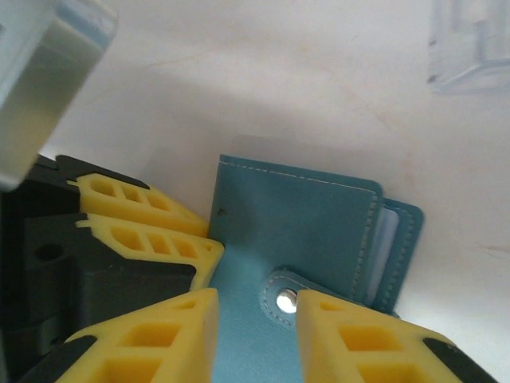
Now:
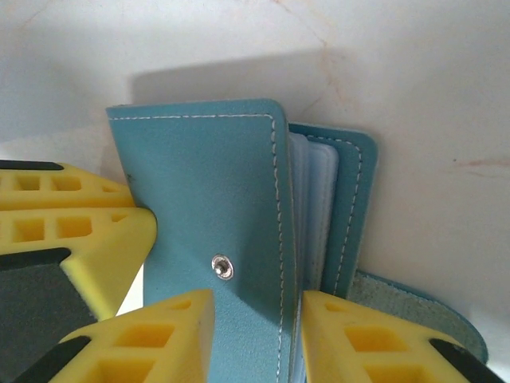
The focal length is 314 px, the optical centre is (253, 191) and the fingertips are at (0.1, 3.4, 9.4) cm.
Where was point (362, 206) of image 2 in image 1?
[408, 256]
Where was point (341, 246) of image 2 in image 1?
[388, 285]
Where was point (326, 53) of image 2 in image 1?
[407, 160]
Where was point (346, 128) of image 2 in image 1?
[407, 202]
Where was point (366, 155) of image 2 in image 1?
[416, 222]
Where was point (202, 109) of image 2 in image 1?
[317, 175]
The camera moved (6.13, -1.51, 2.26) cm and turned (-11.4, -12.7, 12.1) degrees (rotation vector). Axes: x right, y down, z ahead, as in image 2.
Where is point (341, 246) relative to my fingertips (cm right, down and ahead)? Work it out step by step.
Same point in image 1: (388, 285)
Lens distortion: small
Without the rotation = (388, 285) rotated by (11.4, 12.7, -12.1) degrees = (487, 187)
Disparity in x = 487 - 341 = 146 px
Pixels from centre = 487 - 253 = 234 px
Depth = (focal length × move right - pixels from centre × move ahead) / disparity = (314 × 6.13 - 234 × 2.26) / 146 = (1924.82 - 528.84) / 146 = 1395.98 / 146 = 9.6 cm
Right of the camera = (x - centre x) × depth / focal length = (341 - 253) × 9.6 / 314 = 2.7 cm
Down from the camera = (y - centre y) × depth / focal length = (246 - 191) × 9.6 / 314 = 1.7 cm
Offset = (right, down, depth) - fingertips = (2.7, 1.7, 9.6) - (0.1, 3.4, 9.4) = (2.6, -1.7, 0.2) cm
Between the fingers? maybe
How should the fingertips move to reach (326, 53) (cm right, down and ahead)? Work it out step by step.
Same point in image 1: (407, 160)
Lens distortion: small
Without the rotation = (407, 160) rotated by (11.4, 12.7, -12.1) degrees = (498, 37)
Disparity in x = 498 - 326 = 172 px
Pixels from centre = 498 - 253 = 245 px
Depth = (focal length × move right - pixels from centre × move ahead) / disparity = (314 × 6.13 - 245 × 2.26) / 172 = (1924.82 - 553.7) / 172 = 1371.12 / 172 = 8.0 cm
Right of the camera = (x - centre x) × depth / focal length = (326 - 253) × 8.0 / 314 = 1.9 cm
Down from the camera = (y - centre y) × depth / focal length = (53 - 191) × 8.0 / 314 = -3.5 cm
Offset = (right, down, depth) - fingertips = (1.9, -3.5, 8.0) - (0.1, 3.4, 9.4) = (1.8, -6.9, -1.4) cm
Between the fingers? no
